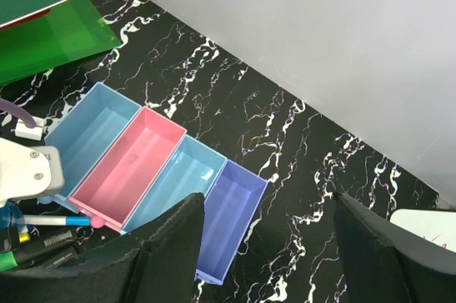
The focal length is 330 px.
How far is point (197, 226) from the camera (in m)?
0.136
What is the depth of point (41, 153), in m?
0.279
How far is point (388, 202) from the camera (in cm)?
67.5
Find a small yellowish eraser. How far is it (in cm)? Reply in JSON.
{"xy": [27, 132], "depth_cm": 27.4}
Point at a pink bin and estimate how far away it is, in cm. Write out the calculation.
Location: (112, 191)
Edges: (93, 216), (162, 116)
Span in pixels = sqrt((162 - 93)**2 + (216 - 116)**2) = 121 px
True span ~ 17.0 cm
Distance = focal length * true span / span in pixels = 330 * 17.0 / 121 = 46.4 cm
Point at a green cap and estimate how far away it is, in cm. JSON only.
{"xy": [6, 260], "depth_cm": 41.2}
